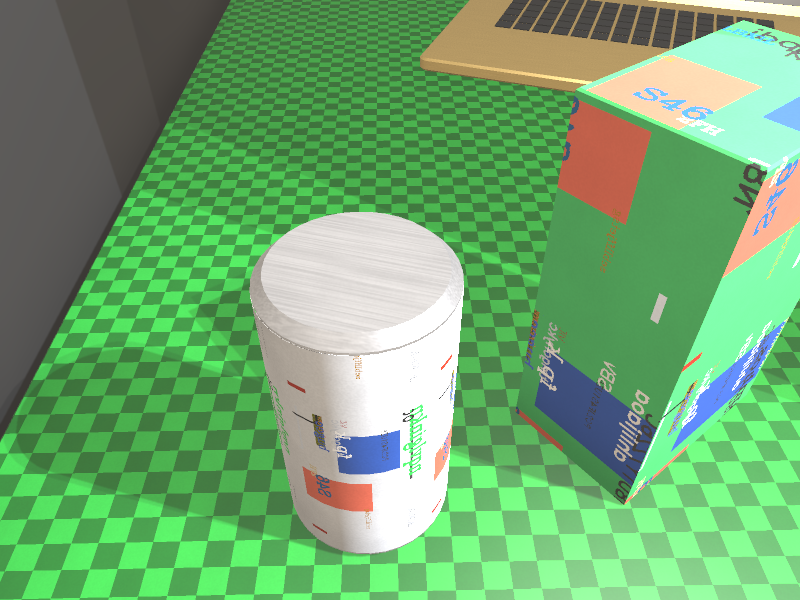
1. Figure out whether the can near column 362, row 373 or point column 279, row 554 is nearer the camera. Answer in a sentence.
Comparing point column 279, row 554 with the can near column 362, row 373, the nearer to the camera is the can near column 362, row 373.
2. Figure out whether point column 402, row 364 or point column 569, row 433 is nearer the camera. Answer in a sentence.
Comparing point column 569, row 433 with point column 402, row 364, the nearer to the camera is point column 402, row 364.
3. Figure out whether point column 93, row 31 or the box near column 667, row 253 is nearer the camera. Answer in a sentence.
Comparing the box near column 667, row 253 with point column 93, row 31, the nearer to the camera is the box near column 667, row 253.
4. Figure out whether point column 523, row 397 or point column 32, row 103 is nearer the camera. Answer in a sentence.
Comparing point column 32, row 103 with point column 523, row 397, the nearer to the camera is point column 523, row 397.
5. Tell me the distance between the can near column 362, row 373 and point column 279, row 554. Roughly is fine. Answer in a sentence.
The vector from the can near column 362, row 373 to point column 279, row 554 has a length of 12 centimeters.
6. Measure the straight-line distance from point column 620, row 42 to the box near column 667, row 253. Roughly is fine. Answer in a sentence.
Going straight from point column 620, row 42 to the box near column 667, row 253 covers 50 centimeters.
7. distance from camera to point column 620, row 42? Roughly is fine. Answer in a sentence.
Point column 620, row 42 is at a depth of 62 centimeters.
